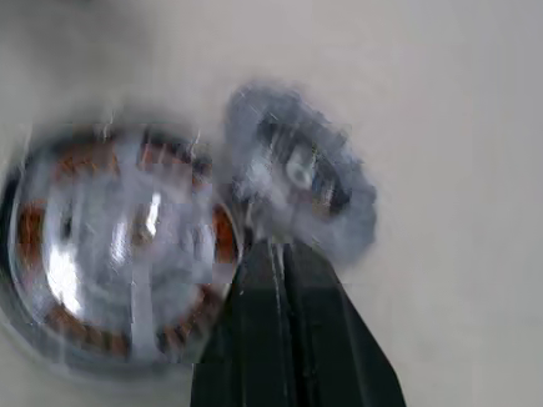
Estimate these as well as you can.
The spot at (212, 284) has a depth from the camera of 16.1 centimetres.
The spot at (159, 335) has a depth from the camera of 14.8 centimetres.
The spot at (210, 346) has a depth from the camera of 7.2 centimetres.
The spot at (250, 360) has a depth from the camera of 6.7 centimetres.
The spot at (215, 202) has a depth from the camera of 17.4 centimetres.
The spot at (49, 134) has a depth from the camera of 16.2 centimetres.
